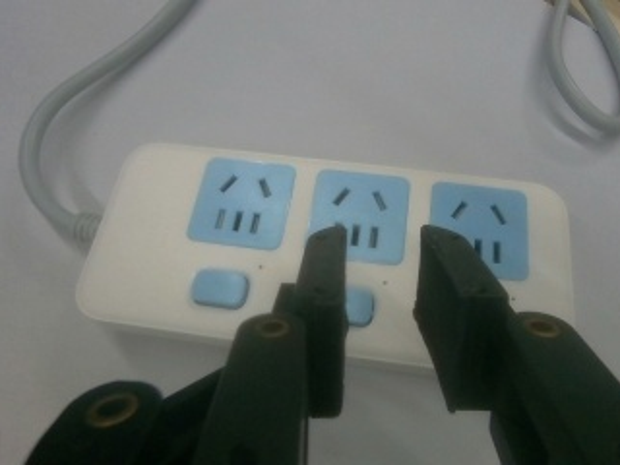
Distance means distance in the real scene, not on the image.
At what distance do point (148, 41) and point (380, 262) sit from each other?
0.176 m

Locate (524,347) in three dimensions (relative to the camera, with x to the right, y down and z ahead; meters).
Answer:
(0.034, 0.018, 0.063)

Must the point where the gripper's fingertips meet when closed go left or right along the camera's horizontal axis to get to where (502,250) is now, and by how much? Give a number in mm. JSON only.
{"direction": "right", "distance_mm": 48}

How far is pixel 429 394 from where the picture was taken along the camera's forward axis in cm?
15.2

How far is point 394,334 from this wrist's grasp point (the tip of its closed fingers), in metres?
0.035

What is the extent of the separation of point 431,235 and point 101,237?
0.388 feet

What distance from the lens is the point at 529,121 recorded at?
0.634ft

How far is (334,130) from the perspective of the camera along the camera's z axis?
0.200 metres

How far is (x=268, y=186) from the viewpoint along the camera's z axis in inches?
6.16

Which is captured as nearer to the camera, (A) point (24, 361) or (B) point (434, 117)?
(A) point (24, 361)

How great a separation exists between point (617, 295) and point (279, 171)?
143 millimetres

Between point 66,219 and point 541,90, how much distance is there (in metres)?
0.222

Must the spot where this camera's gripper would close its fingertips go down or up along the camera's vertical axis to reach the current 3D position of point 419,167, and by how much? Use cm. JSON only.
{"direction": "up", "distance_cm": 3.6}

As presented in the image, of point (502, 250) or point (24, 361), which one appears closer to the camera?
point (502, 250)

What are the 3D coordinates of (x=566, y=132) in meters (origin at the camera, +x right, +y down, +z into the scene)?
(0.122, -0.047, 0.189)

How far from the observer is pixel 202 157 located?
0.165 m

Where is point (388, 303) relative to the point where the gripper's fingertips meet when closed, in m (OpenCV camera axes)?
(0.007, 0.017, 0.025)

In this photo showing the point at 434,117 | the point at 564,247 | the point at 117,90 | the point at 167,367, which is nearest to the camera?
the point at 564,247

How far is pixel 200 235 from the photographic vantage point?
0.497 ft

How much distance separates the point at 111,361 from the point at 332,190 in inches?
4.21

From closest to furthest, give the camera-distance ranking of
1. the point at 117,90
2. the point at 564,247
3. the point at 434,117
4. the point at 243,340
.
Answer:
the point at 243,340, the point at 564,247, the point at 434,117, the point at 117,90

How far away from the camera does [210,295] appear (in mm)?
142

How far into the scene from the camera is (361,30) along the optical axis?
224mm

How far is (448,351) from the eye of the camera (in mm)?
79

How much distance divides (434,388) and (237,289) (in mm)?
81

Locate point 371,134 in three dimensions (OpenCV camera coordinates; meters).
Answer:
(0.029, -0.046, 0.198)

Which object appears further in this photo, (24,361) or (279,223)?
(24,361)
